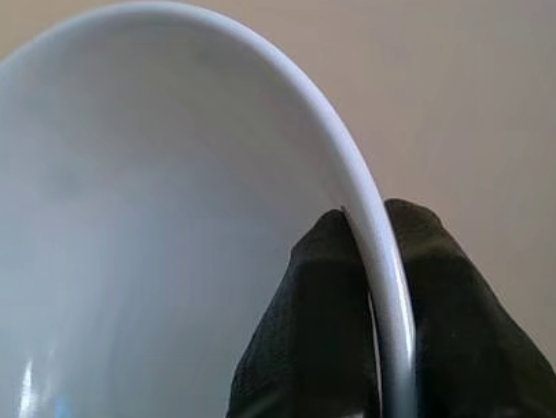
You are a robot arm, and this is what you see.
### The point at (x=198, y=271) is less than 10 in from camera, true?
Yes.

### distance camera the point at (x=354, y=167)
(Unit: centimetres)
7.4 cm from the camera.

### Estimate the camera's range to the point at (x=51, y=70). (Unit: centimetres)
12.8 cm or so.

